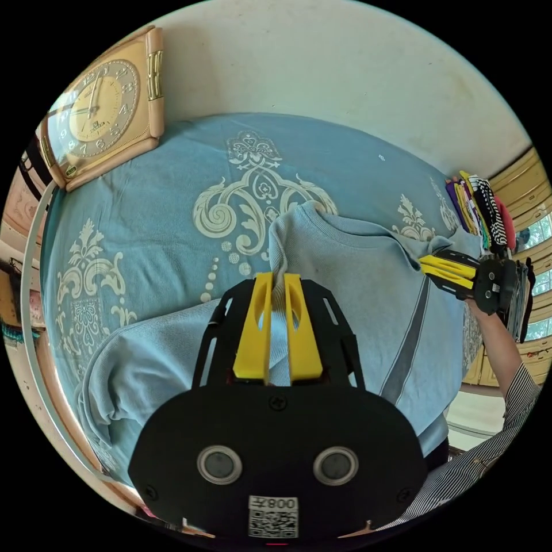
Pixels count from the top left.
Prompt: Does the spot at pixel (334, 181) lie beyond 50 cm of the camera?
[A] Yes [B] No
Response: B

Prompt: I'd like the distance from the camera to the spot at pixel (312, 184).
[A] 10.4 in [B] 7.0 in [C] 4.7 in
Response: A

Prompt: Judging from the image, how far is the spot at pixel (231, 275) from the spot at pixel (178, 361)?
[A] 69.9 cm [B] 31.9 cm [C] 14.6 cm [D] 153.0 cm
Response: C

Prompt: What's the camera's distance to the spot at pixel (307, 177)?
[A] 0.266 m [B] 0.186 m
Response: A

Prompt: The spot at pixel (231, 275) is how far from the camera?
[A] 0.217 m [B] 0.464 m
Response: A

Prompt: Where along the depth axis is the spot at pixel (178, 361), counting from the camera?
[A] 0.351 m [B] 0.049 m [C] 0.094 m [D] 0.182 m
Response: D

